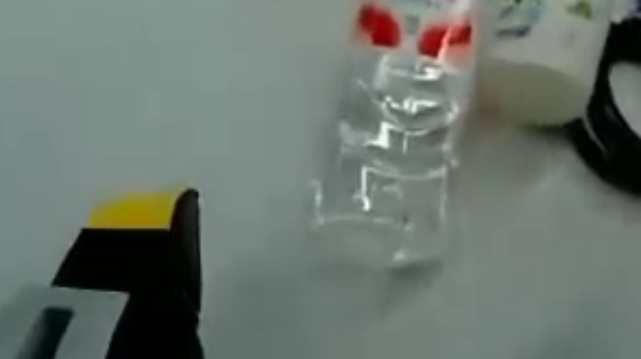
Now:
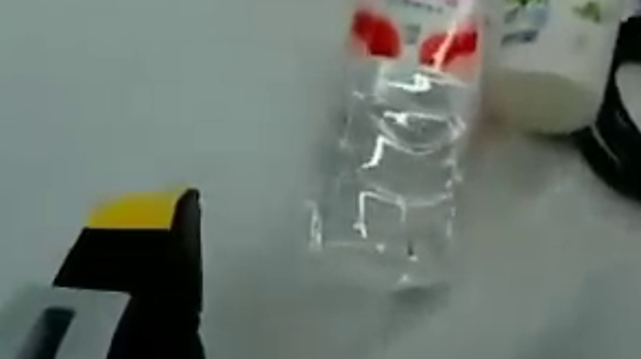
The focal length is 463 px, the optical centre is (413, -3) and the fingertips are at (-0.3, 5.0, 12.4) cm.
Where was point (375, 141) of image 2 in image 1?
[378, 125]
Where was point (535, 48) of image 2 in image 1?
[528, 42]
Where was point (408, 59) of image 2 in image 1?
[408, 49]
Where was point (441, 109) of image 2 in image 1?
[437, 95]
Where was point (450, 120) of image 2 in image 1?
[445, 104]
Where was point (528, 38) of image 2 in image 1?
[522, 32]
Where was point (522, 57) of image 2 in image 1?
[515, 50]
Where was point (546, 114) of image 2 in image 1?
[538, 105]
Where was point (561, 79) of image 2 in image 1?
[553, 72]
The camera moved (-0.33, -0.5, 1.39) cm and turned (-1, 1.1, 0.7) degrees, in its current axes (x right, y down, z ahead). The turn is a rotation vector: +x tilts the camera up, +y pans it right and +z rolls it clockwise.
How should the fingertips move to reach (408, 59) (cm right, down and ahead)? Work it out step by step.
Match in image 1: (408, 49)
Lens distortion: too large to triangulate
Depth: about 15.1 cm
Right of the camera = (x - centre x) * depth / focal length = (408 - 413) * 15.1 / 463 = -0.2 cm
Down from the camera = (y - centre y) * depth / focal length = (59 - (-3)) * 15.1 / 463 = 2.0 cm
Offset = (right, down, depth) - fingertips = (-0.2, 2.0, 15.1) - (-0.3, 5.0, 12.4) = (0.1, -3.0, 2.7) cm
Between the fingers? no
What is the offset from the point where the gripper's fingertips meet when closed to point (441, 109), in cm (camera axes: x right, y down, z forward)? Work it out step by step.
Match in image 1: (437, 95)
Lens distortion: small
With the camera's turn undone = (437, 95) rotated by (1, -1.1, -0.7) degrees = (429, 86)
Shift in y = 86 - 109 = -23 px
Pixels from centre = 86 - (-3) = 89 px
Depth = (focal length * move down - pixels from centre * move ahead) / shift = (463 * (-0.5) - 89 * 1.39) / (-23) = (-231.5 - 123.71) / (-23) = -355.21 / (-23) = 15.4 cm
Right of the camera = (x - centre x) * depth / focal length = (441 - 413) * 15.4 / 463 = 0.9 cm
Down from the camera = (y - centre y) * depth / focal length = (109 - (-3)) * 15.4 / 463 = 3.7 cm
Offset = (right, down, depth) - fingertips = (0.9, 3.7, 15.4) - (-0.3, 5.0, 12.4) = (1.2, -1.3, 3.0) cm
Between the fingers? no
